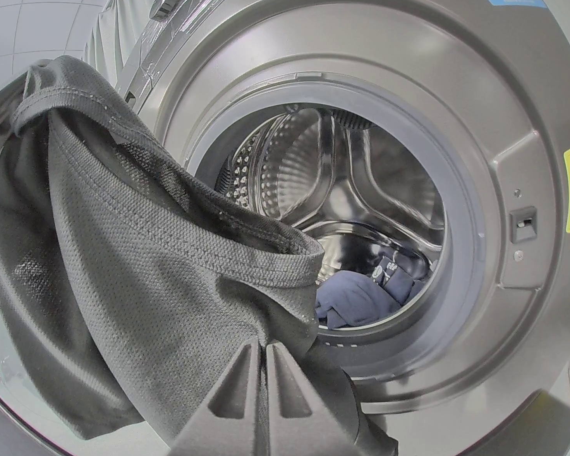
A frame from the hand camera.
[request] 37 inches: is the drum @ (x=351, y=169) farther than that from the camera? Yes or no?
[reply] No
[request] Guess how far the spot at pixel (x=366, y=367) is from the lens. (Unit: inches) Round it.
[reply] 7
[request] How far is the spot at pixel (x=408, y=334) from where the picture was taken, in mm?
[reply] 177
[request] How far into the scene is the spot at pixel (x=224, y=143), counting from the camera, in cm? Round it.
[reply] 19
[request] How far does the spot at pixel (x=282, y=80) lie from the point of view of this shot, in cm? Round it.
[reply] 13
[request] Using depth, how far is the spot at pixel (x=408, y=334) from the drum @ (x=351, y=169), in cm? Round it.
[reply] 31
